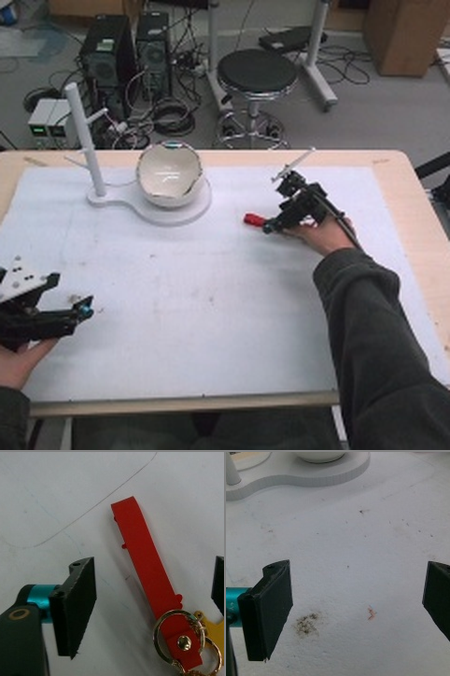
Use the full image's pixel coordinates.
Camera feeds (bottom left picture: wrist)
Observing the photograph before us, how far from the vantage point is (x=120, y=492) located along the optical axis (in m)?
0.144

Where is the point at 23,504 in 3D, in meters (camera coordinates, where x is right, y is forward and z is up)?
(-0.061, 0.148, 0.041)

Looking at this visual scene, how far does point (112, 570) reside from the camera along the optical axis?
132 mm

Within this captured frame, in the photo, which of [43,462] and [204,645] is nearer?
[204,645]

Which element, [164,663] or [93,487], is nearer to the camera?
[164,663]

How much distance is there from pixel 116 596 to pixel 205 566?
62 millimetres

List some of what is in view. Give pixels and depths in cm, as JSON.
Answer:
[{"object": "red strap keychain", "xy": [148, 568], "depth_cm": 12.0}, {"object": "yellow star charm", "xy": [220, 636], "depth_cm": 11.3}]

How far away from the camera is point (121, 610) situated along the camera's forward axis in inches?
4.96

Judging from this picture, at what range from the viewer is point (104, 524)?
0.459 ft

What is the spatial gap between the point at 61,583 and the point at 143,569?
0.052m

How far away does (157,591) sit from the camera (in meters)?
0.117

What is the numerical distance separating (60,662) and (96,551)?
0.230ft

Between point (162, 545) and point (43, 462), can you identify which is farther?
point (43, 462)

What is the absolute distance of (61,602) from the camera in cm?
6.8

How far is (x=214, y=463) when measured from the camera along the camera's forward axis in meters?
0.142

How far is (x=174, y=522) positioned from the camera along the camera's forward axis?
136mm

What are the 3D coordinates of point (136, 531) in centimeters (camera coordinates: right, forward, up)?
(1.6, 12.5, 2.0)

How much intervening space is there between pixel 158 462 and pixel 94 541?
3.01 inches
